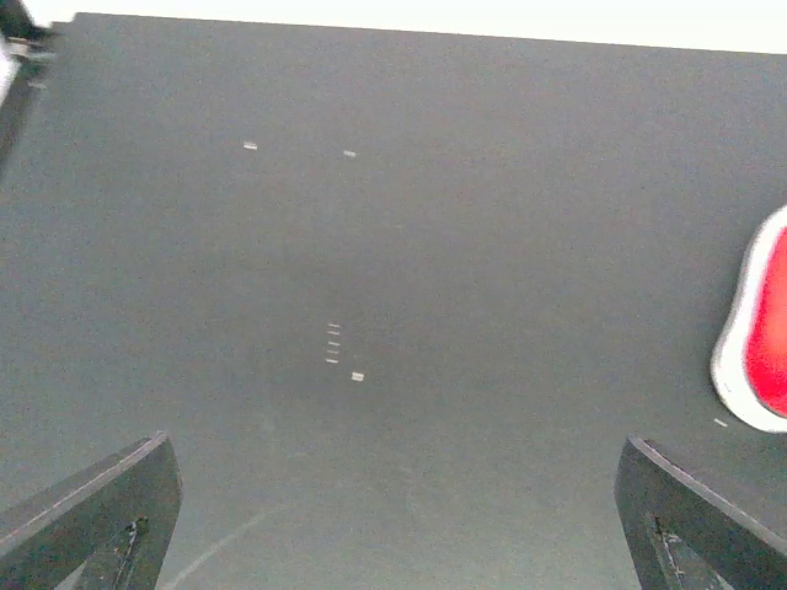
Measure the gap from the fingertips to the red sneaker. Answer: The red sneaker is 13.9 inches away.
